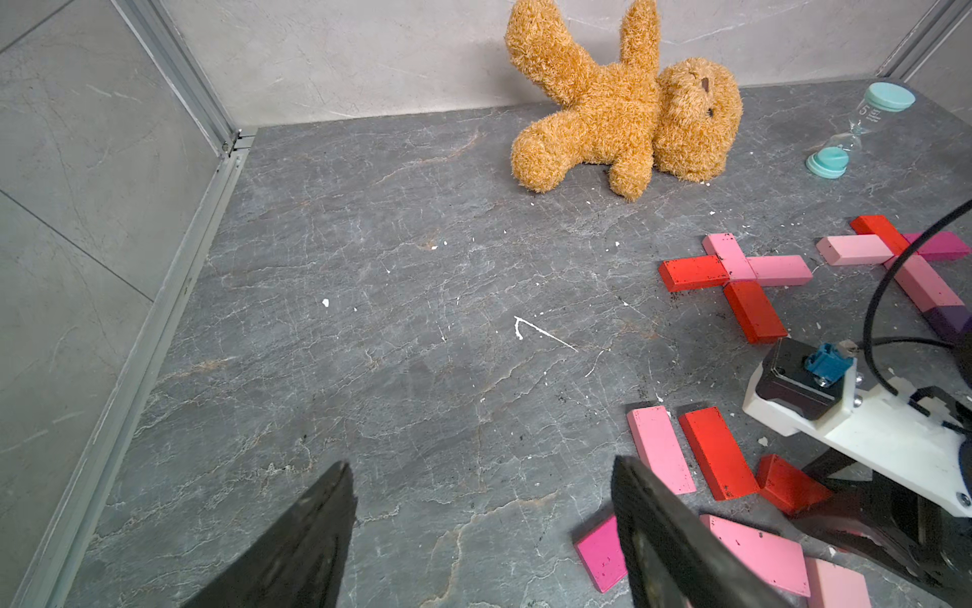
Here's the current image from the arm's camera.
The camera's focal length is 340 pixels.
Can the hand, opened 0.8 in, get around the red block at (727, 473)?
Answer:
Nope
Next: the red block at (727, 473) or the teddy bear, which is closer to the camera?
Answer:
The red block
The red block at (727, 473) and the teddy bear at (639, 119): distance?
Answer:
Approx. 14.3 in
